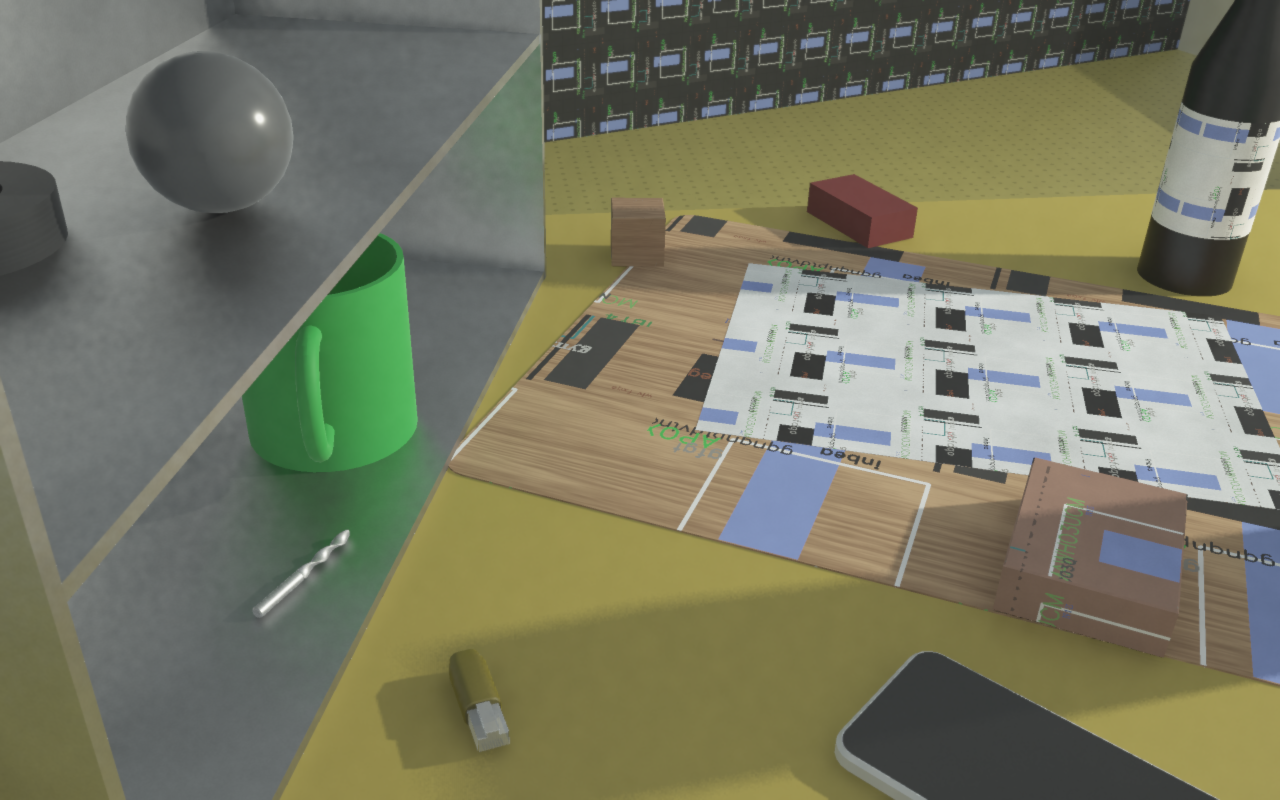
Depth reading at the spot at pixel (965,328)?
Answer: 72.0 centimeters
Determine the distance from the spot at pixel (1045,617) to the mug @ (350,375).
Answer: 32.2 centimeters
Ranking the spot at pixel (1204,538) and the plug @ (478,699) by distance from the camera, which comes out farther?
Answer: the spot at pixel (1204,538)
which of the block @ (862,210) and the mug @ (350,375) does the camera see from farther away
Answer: the block
